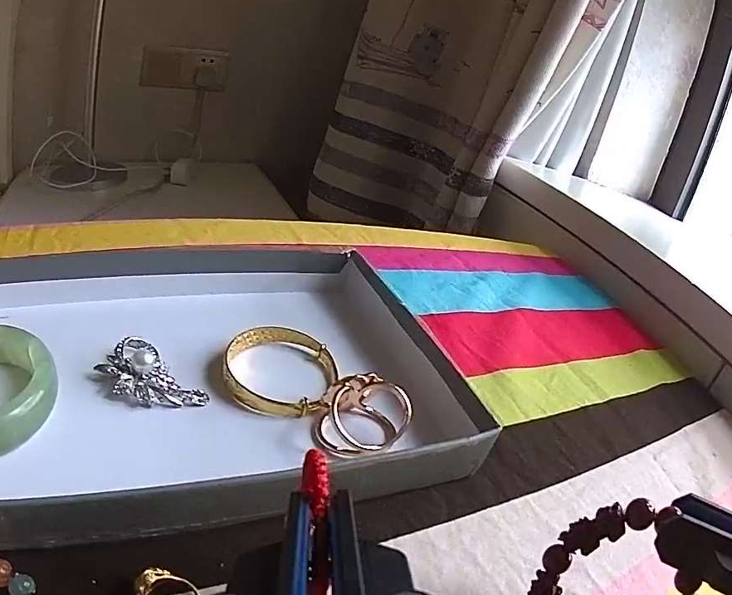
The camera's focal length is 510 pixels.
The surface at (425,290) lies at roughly 39.4 cm from the camera.
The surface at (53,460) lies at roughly 17.1 cm from the camera.
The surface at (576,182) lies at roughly 71.6 cm from the camera.
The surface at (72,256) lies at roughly 26.0 cm from the camera.
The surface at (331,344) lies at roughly 29.2 cm from the camera.
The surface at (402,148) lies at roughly 81.7 cm from the camera.
